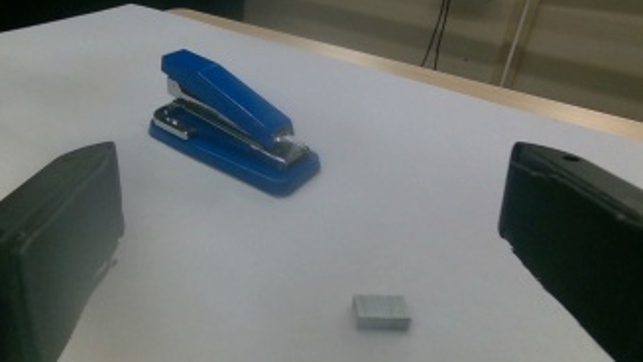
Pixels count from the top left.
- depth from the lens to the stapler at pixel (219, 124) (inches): 12
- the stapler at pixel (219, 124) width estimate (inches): 2
